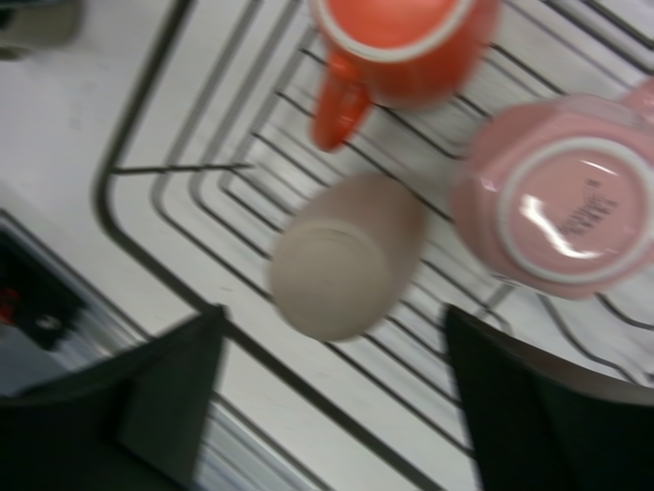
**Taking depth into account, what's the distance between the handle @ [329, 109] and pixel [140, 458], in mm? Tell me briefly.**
Best guess: 145 mm.

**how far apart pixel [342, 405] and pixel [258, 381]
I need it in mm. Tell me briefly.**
My estimate is 76 mm.

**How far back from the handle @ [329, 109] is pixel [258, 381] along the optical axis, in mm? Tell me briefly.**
It's 169 mm deeper.

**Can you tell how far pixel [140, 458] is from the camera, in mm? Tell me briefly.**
82 mm.

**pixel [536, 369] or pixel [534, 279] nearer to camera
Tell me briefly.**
Pixel [536, 369] is nearer.

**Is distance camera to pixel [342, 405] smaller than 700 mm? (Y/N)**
Y.

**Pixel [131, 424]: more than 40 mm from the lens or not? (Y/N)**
Y.

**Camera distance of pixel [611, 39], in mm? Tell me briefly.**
About 225 mm.

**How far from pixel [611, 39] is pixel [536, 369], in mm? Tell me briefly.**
Straight line: 234 mm.

